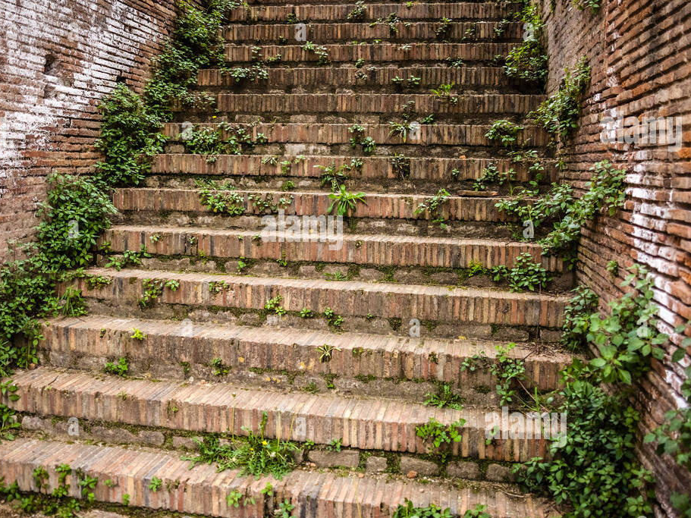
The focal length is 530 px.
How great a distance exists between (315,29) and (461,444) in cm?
538

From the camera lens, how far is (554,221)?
4.32m

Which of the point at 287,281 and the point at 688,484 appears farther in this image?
the point at 287,281

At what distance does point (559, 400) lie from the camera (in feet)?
11.3

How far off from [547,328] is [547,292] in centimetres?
34

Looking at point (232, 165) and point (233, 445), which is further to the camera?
point (232, 165)

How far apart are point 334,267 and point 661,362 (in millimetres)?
2343

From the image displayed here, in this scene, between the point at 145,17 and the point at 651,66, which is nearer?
the point at 651,66

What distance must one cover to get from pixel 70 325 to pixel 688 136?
4.06 metres

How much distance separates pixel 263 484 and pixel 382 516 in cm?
73

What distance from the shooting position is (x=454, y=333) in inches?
154

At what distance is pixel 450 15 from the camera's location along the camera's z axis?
6.73 m

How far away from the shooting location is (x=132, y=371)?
3.85 m

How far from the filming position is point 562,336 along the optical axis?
378cm

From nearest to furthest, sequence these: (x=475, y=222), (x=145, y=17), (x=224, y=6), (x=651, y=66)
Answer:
(x=651, y=66) → (x=475, y=222) → (x=145, y=17) → (x=224, y=6)

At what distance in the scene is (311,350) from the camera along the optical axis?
369cm

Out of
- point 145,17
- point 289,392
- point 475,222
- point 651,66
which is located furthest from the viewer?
point 145,17

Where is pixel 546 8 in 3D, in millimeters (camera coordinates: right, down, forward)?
(1997, -2506, 5542)

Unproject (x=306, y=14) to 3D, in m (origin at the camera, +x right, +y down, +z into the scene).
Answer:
(-0.54, -3.25, 7.08)

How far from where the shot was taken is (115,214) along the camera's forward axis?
4709mm

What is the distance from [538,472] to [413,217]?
2197mm

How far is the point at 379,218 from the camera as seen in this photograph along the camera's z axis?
4.63 m

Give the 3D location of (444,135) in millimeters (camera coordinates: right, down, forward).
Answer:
(917, -1164, 5117)
